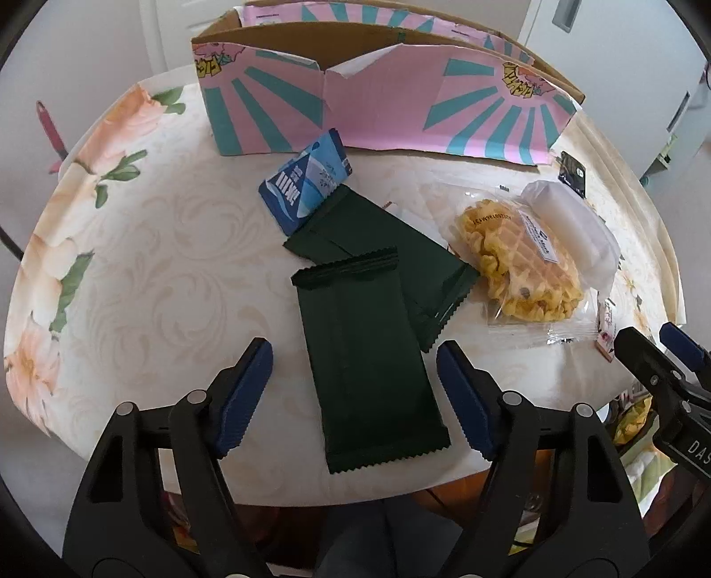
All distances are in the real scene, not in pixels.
How far off is the spot at [288, 463] from the spot at [189, 225]? Answer in a sentence.
Taking depth into account, the spot at [189, 225] and the spot at [288, 463] are 5.8 inches apart.
What's the z-distance of the spot at [449, 291] from the camera? Answer in a sentence.
The camera depth at the spot at [449, 291] is 5.2 inches.
What's the camera's distance to the spot at [585, 288]? Answer in a sentence.
The image puts the spot at [585, 288] at a depth of 5.7 inches.
Is the spot at [220, 400] in excess of 7 inches from the lens? Yes or no?
no
How far off is the spot at [448, 224] from whoever took this picture? Answer in a sentence.
Looking through the camera, the spot at [448, 224] is about 6.6 inches away.
